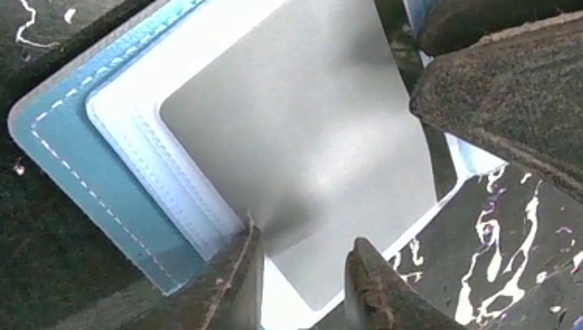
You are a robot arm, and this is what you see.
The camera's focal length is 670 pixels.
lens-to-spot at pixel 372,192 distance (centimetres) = 17
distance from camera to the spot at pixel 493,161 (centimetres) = 19
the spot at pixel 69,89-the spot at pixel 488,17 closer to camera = spot at pixel 69,89
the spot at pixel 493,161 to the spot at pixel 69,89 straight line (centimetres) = 12
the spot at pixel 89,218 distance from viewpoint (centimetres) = 13
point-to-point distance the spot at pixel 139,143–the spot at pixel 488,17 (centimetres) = 8
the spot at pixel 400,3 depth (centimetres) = 14
